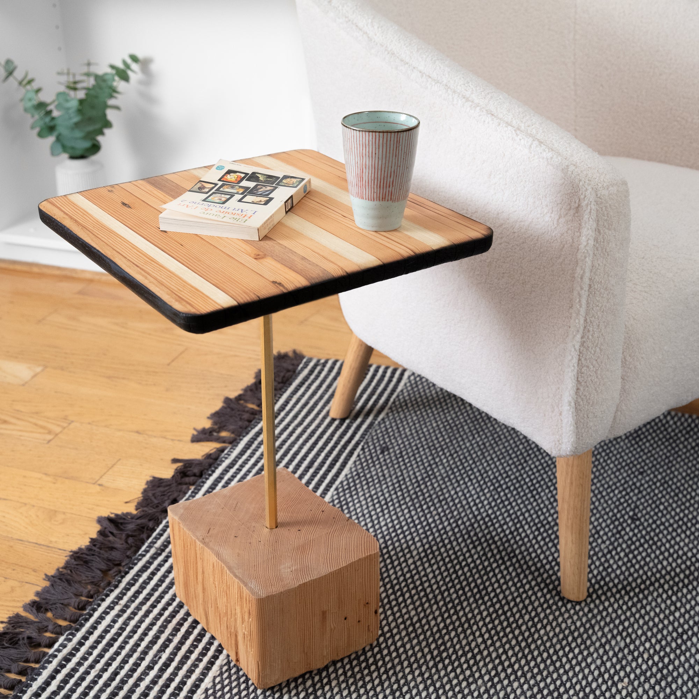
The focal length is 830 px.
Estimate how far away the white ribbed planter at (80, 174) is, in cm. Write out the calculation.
Edges: (55, 176), (105, 176)
Physical size: about 11.4 cm
Apparent size = 105 - 55 = 50 px
Depth = focal length * physical size / apparent size = 830 * 11.4 / 50 = 189.2 cm
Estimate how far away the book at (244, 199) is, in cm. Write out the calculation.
Edges: (159, 227), (310, 179)
Physical size: about 16.2 cm
Apparent size = sqrt((310 - 159)^2 + (227 - 179)^2) = 158 px
Depth = focal length * physical size / apparent size = 830 * 16.2 / 158 = 85.1 cm
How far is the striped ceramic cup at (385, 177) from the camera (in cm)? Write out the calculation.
Edges: (380, 110), (380, 231)
Physical size: about 11.5 cm
Apparent size = 231 - 110 = 121 px
Depth = focal length * physical size / apparent size = 830 * 11.5 / 121 = 78.9 cm
